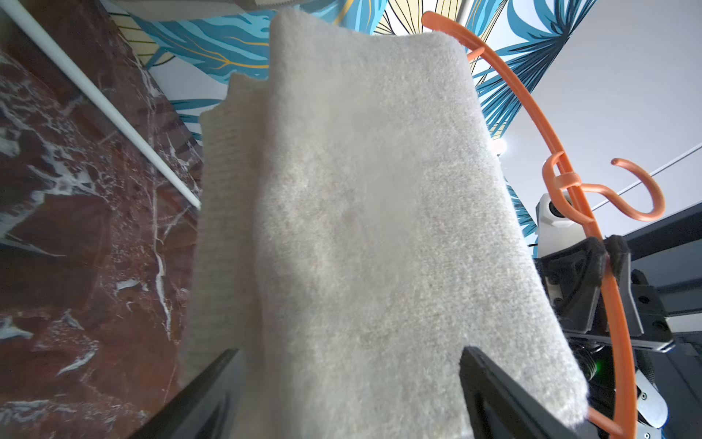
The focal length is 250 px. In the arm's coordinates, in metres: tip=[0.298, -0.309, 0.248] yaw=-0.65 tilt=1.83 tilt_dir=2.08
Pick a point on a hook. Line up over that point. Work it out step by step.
Hook: at (566, 180)
Where the gripper would land: left of the picture
Offset right in the picture ≈ -0.075 m, after correcting for the viewing angle (in raw pixels, the point is right of the landing spot)
Offset up in the picture ≈ 0.030 m
Picture right, in the arm's axes = (cos(yaw), sin(yaw)) = (cos(-0.65), sin(-0.65)) = (0.796, -0.605)
Picture up, in the arm's axes = (-sin(yaw), cos(yaw)) = (0.605, 0.796)
Move = offset right × picture right + offset up × picture up = -0.075 × (0.796, -0.605) + 0.030 × (0.605, 0.796) = (-0.042, 0.069) m
Goal = tip + move = (0.298, -0.309) + (-0.042, 0.069) = (0.256, -0.240) m
Length of the move = √((-0.042)² + 0.069²) = 0.081 m
Lined up before the move (within 0.02 m)? 0.081 ≥ 0.02, so no
